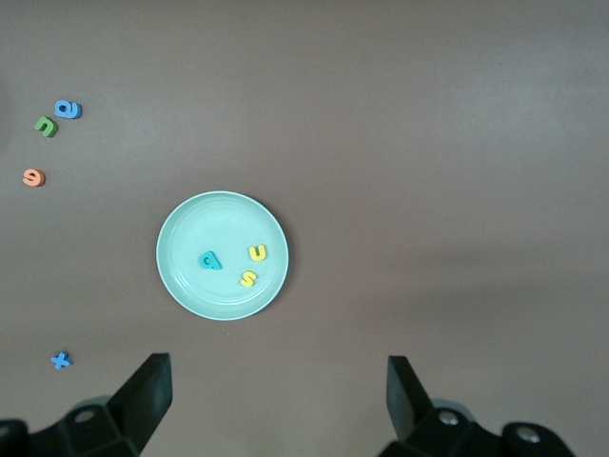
Confirm or deny: the round pale mint-green plate at 223,223 is wider than 0.27 metres. (yes/no)
=> no
